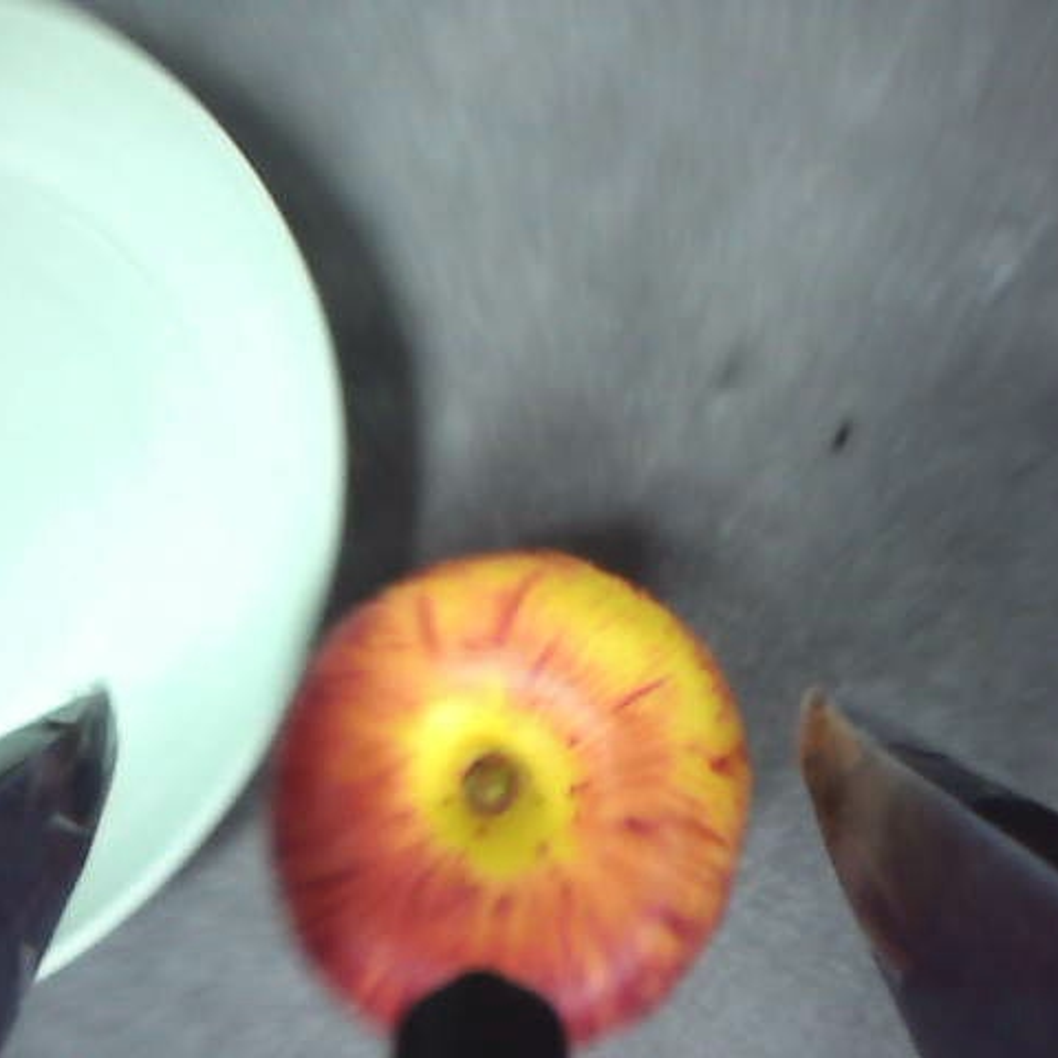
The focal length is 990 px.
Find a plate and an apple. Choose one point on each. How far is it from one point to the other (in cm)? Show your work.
Plate: pixel (47, 439), depth ≈ 20.4 cm
Apple: pixel (514, 781), depth ≈ 12.9 cm
Offset in the image plane ≈ 10.5 cm
Depth offset = 20.4 − 12.9 = 7.5 cm
Straight-line distance = √(offset in the image plane² + depth offset²) = √(10.5² + 7.5²) = 12.9 cm
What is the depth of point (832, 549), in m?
0.20
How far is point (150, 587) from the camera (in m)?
0.20
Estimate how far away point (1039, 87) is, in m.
0.20
